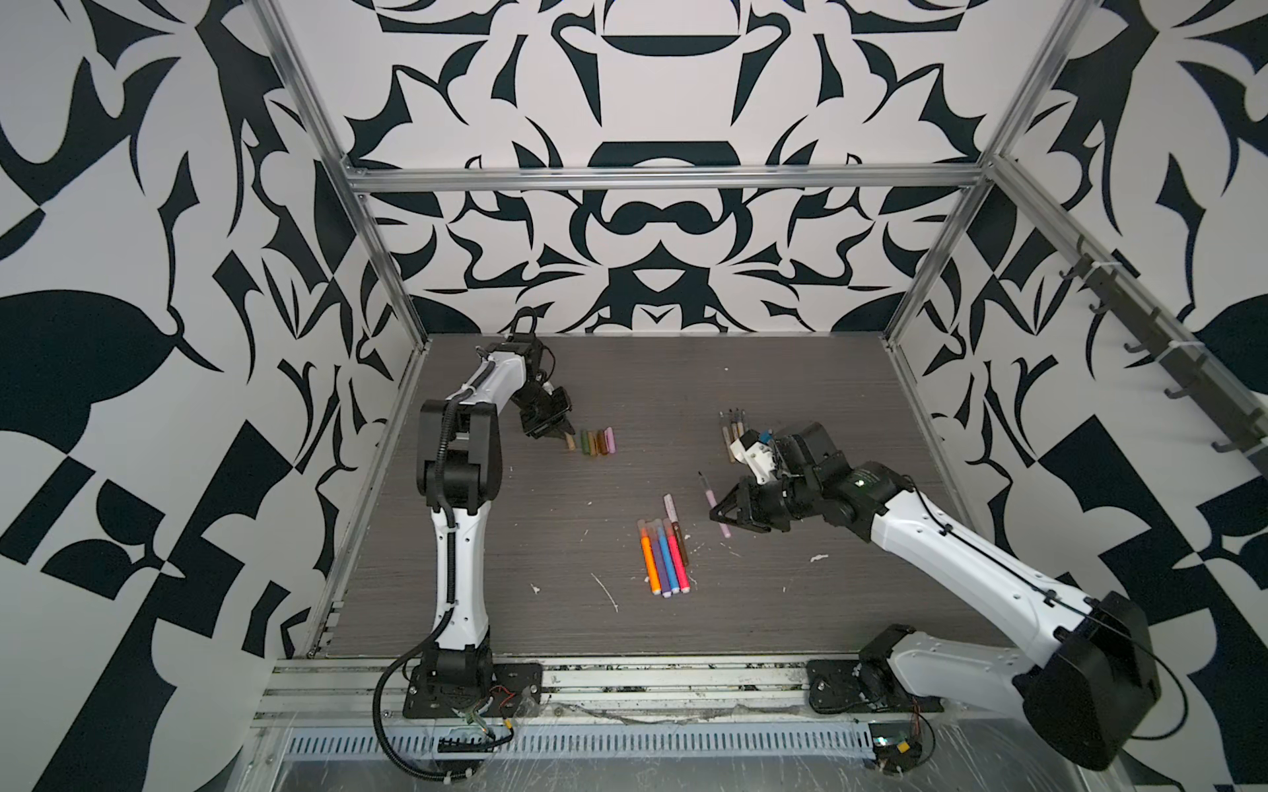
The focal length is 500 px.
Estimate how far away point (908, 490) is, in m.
0.555
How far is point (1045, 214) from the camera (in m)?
0.789
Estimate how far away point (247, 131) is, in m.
0.731
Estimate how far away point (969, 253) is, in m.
1.005
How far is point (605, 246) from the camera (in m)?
1.091
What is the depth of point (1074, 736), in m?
0.420
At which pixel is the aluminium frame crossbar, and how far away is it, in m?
(572, 177), 0.972 m
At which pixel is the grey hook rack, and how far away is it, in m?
(1201, 383), 0.558 m
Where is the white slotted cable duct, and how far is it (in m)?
(788, 740), 0.713 m
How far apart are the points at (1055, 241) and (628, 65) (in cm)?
72.5
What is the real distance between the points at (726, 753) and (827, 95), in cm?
104.7
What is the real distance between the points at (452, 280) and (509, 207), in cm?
24.0
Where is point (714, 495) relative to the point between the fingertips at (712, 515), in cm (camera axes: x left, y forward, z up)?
-0.5, 1.4, 2.8
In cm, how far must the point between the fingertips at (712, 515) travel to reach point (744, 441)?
12.5
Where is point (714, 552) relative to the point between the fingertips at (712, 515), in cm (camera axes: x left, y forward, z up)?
-2.2, 12.3, -9.7
